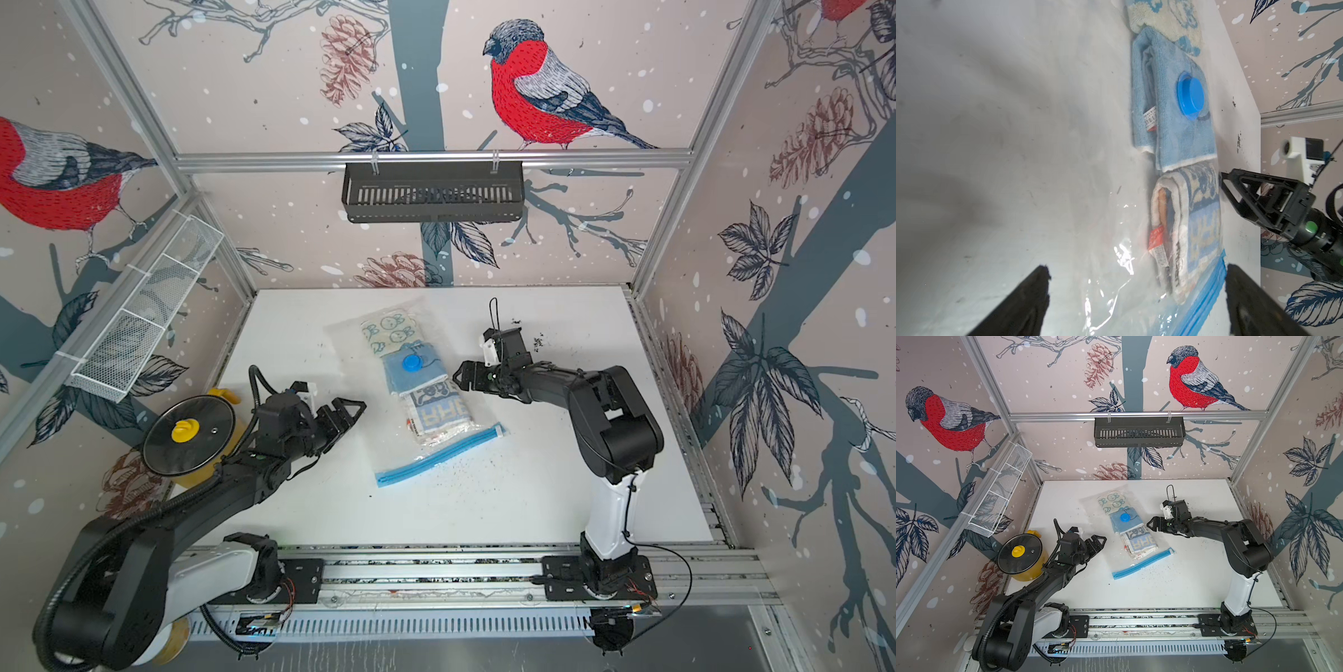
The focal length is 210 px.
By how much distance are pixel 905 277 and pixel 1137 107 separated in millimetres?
186

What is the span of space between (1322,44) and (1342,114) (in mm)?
297

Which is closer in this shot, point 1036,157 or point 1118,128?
point 1036,157

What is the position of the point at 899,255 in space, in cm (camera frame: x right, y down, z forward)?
(-9.4, 3.5, 9.9)

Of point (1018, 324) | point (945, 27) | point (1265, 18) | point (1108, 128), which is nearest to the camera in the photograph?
point (1018, 324)

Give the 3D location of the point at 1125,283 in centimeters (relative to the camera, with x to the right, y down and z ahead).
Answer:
(0.6, 9.8, 19.5)

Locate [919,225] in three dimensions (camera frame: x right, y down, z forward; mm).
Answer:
(-90, 24, 103)

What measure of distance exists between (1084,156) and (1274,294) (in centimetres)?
79.2

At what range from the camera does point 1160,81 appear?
0.199m

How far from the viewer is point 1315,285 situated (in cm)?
56.8

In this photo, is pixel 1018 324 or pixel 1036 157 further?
pixel 1036 157

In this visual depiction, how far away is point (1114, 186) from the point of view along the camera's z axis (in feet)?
0.620

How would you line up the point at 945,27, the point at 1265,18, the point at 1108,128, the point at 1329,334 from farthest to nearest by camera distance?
the point at 1329,334 → the point at 1265,18 → the point at 1108,128 → the point at 945,27

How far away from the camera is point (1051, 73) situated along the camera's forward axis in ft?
0.485

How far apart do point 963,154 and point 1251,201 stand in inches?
12.11

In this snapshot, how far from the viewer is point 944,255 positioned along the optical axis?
10.9 centimetres

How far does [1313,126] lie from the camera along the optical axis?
669 mm

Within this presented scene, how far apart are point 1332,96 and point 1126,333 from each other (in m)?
0.880

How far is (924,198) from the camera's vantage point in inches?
4.09

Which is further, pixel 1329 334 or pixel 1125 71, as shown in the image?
pixel 1329 334

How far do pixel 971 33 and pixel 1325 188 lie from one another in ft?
2.883

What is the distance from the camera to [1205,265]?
27.6 cm

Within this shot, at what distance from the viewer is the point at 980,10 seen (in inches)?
4.67
